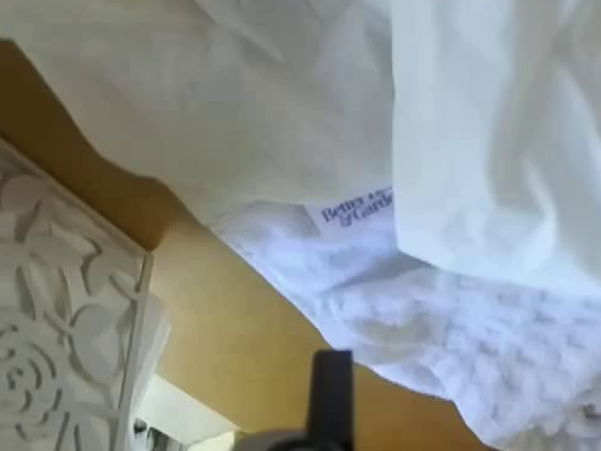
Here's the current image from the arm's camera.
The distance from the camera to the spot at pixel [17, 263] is 12.9 in.
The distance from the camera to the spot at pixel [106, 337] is 13.8 in.
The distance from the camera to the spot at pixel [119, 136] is 12.1 in.
